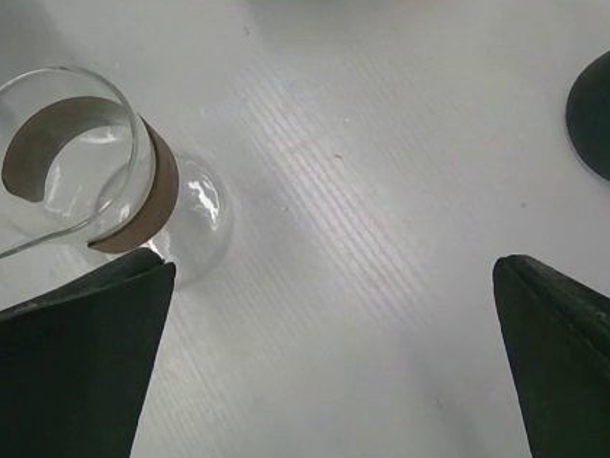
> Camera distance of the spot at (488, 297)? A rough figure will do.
That's 327 millimetres.
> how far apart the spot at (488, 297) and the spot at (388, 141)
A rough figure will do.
It comes to 111 millimetres.
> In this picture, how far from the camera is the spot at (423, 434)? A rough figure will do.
Depth: 318 millimetres.
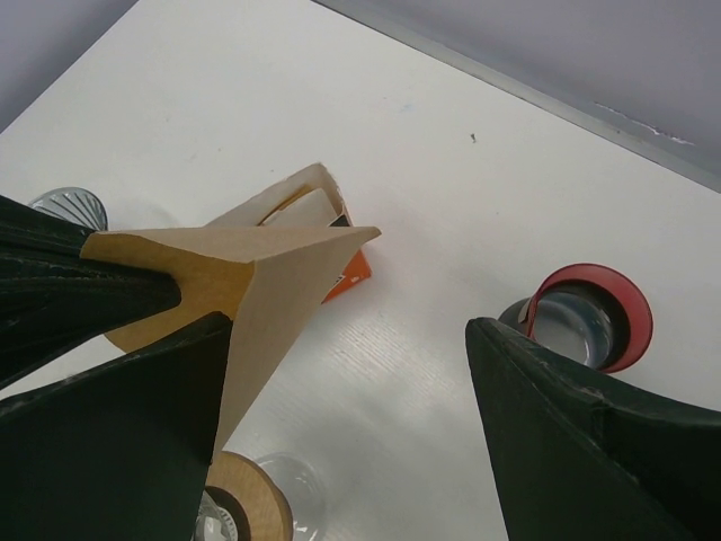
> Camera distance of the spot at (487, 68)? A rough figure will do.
That's 514 millimetres.
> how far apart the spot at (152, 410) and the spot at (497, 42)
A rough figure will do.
It comes to 542 millimetres.
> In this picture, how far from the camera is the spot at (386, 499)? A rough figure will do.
Depth: 377 millimetres.
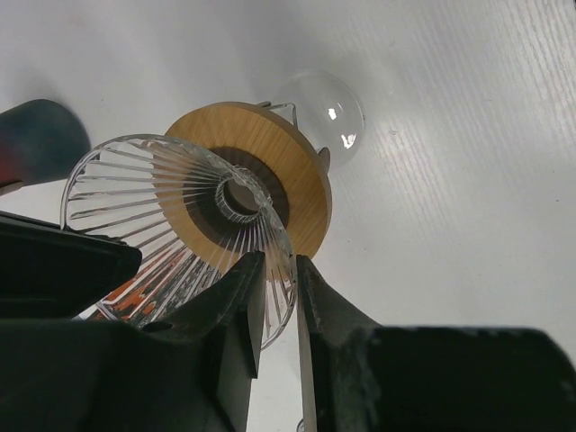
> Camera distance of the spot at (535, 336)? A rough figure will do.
That's 34 millimetres.
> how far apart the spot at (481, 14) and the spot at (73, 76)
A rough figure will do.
It comes to 378 millimetres.
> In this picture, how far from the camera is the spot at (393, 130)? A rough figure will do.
Depth: 286 millimetres.
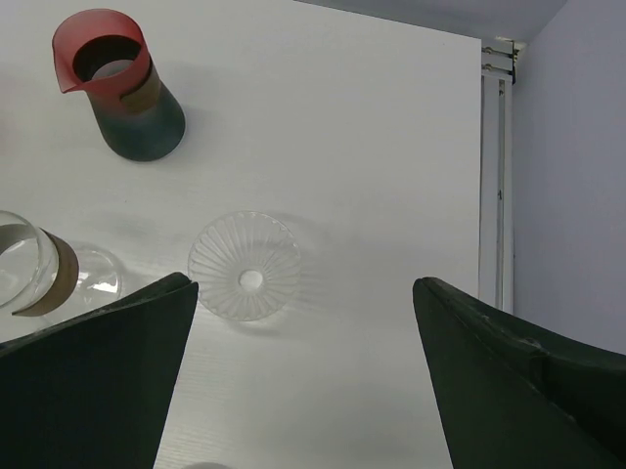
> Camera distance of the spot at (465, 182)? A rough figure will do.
That's 460 millimetres.
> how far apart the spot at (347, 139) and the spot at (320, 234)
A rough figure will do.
It comes to 125 millimetres.
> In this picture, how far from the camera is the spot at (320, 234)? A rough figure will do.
Depth: 422 millimetres.
